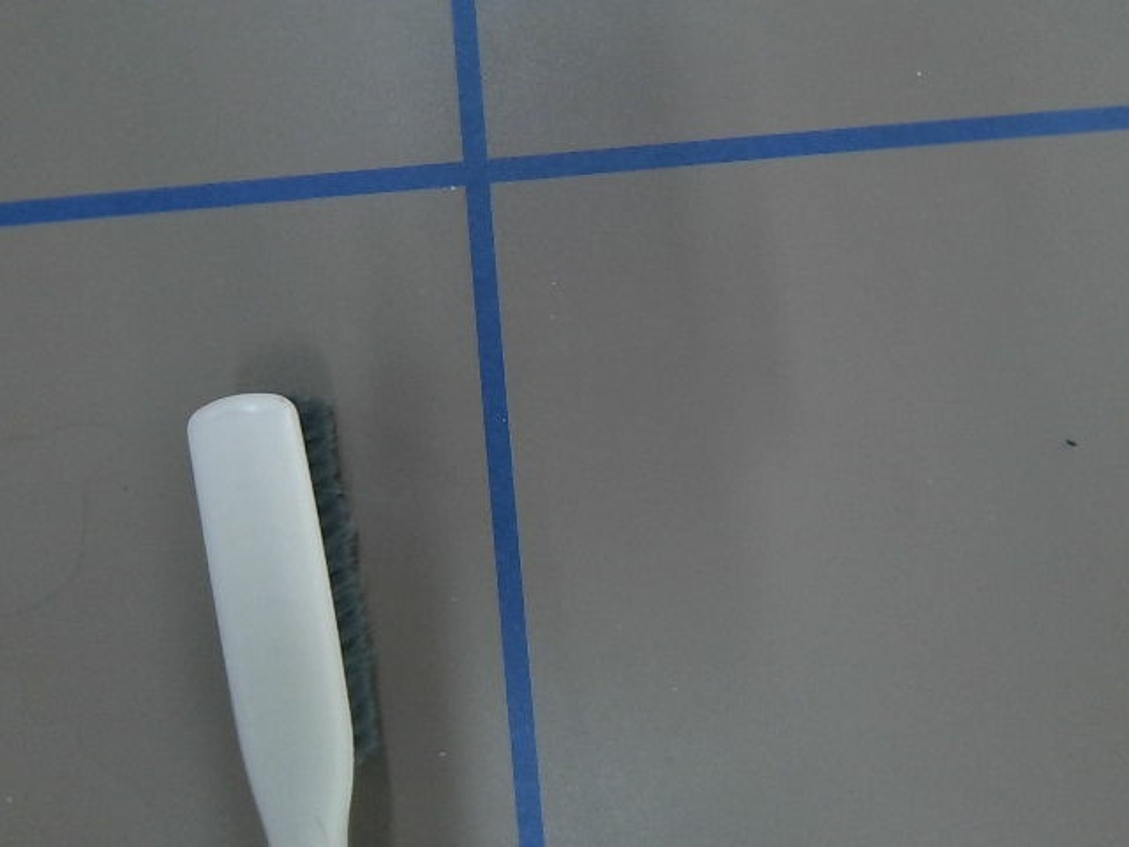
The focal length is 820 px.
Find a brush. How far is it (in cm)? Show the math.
Pixel: (279, 539)
Opposite edges: (218, 632), (361, 609)
Apparent size = √((361 - 218)² + (632 - 609)²) = 145 px
Real size ≈ 5.6 cm
Depth = focal length × real size / apparent size = 820 × 5.6 / 145 = 31.7 cm
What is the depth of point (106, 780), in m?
0.323
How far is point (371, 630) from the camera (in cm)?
32.7
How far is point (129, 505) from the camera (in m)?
0.328
